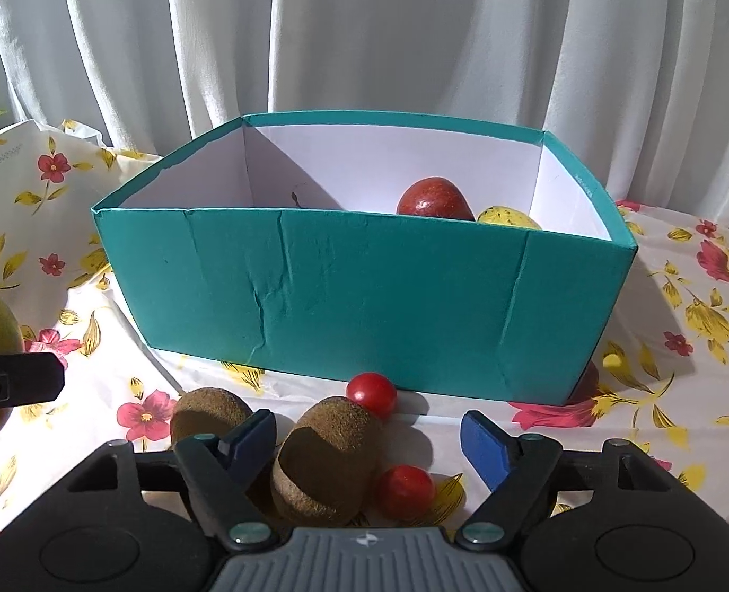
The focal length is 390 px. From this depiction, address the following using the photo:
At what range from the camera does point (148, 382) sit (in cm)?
22.7

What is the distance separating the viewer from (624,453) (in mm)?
73

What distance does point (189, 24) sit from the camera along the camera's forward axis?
33.9 centimetres

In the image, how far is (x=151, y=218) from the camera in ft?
0.59

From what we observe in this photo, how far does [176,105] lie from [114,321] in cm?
34.6

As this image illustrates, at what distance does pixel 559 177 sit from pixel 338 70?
0.936ft

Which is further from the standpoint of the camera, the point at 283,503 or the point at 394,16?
the point at 394,16

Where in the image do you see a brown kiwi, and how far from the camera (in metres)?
(327, 459), 0.152 metres

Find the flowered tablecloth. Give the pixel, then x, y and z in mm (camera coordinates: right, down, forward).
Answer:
[680,306], at (296, 3, 284)

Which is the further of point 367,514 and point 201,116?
point 201,116

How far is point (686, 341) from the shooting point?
0.812 feet

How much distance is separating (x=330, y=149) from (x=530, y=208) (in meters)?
0.20

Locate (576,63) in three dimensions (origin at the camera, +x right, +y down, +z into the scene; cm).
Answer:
(25.5, -28.8, 37.1)

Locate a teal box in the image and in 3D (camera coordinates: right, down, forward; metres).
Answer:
(362, 295), at (-0.001, 0.000, 0.185)

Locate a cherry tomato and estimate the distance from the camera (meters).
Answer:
[407, 491], 0.156 meters

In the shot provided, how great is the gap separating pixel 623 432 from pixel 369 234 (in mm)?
188

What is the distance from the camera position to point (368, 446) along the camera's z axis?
6.49 inches

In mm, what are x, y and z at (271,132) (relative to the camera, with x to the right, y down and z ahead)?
(-89, -158, 351)

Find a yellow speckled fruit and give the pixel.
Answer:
(508, 217)

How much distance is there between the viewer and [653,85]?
0.35 meters

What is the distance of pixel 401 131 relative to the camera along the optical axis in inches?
13.00

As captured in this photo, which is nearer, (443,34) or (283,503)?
(283,503)

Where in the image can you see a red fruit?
(433, 200)
